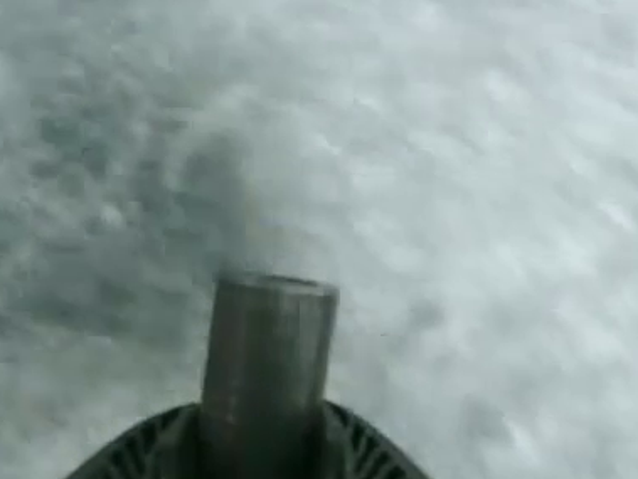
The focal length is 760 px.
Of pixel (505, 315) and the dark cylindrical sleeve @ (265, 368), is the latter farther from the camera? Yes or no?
no

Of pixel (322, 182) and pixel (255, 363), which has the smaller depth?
pixel (255, 363)

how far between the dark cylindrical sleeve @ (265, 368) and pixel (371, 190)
approx. 2.7 inches

